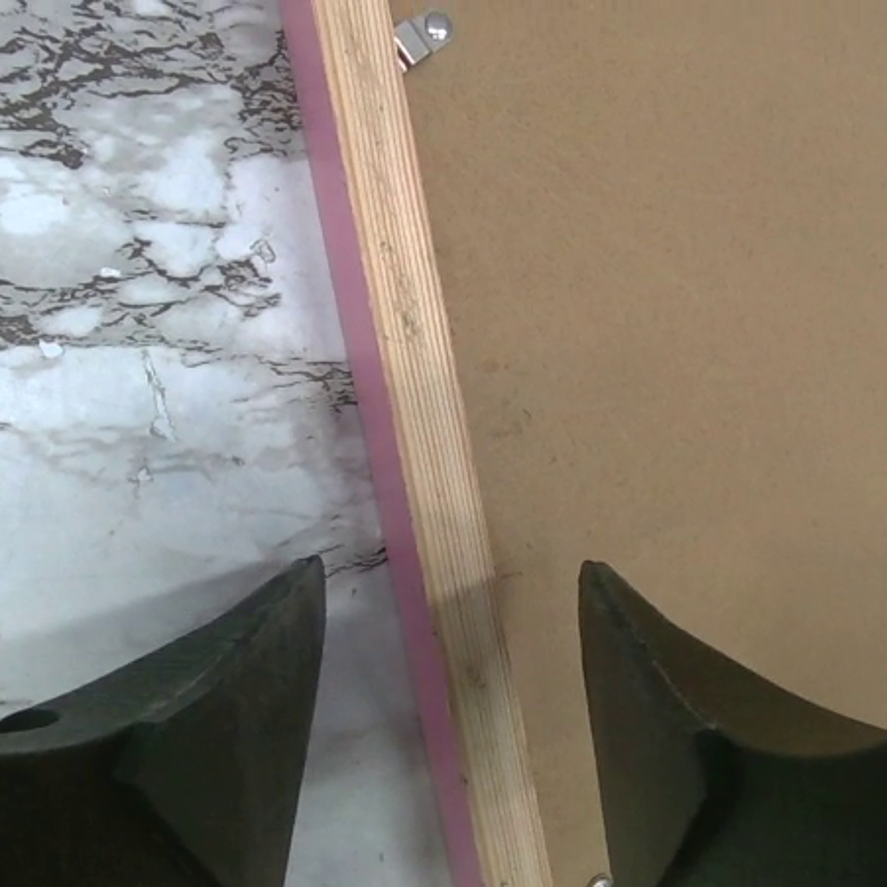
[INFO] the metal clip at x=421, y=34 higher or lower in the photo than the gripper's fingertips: higher
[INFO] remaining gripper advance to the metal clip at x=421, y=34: 9.4 cm
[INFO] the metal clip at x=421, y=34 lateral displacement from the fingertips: left: 0.7 cm
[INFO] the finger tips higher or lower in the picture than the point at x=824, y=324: lower
